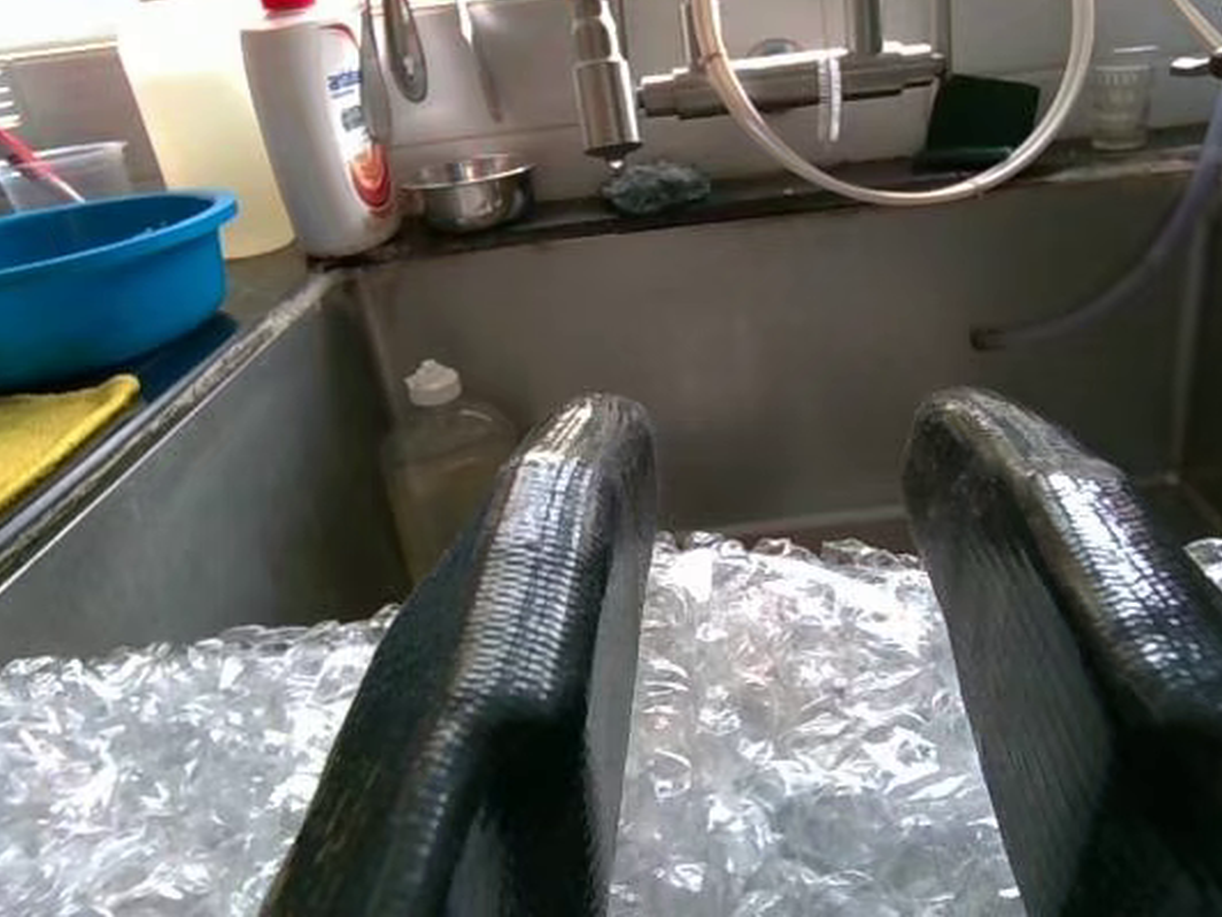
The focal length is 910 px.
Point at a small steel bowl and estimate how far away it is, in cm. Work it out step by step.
Position in the image: (485, 191)
Edge pixels: (418, 205), (528, 183)
Span in the image = sqrt((528 - 418)**2 + (205 - 183)**2) = 112 px
True span ~ 6.8 cm
Depth = focal length * true span / span in the image = 910 * 6.8 / 112 = 55.2 cm
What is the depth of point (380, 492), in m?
0.529
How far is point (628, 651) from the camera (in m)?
0.077
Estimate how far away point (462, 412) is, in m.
0.539
